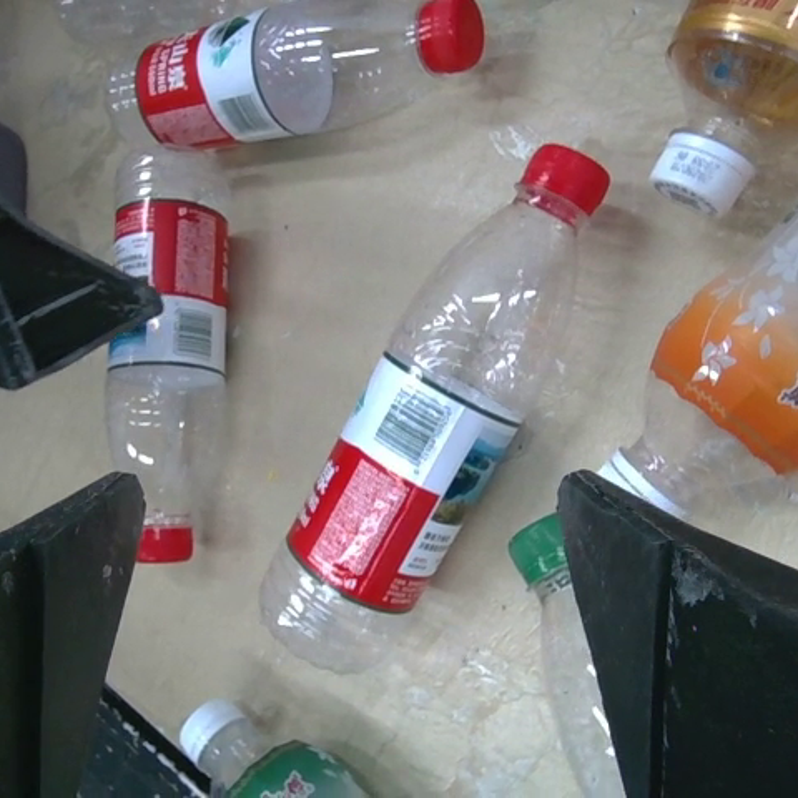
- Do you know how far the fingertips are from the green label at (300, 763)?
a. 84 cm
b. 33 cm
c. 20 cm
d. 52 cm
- c
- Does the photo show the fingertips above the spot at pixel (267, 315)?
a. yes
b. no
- b
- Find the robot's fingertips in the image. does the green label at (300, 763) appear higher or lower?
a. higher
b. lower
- b
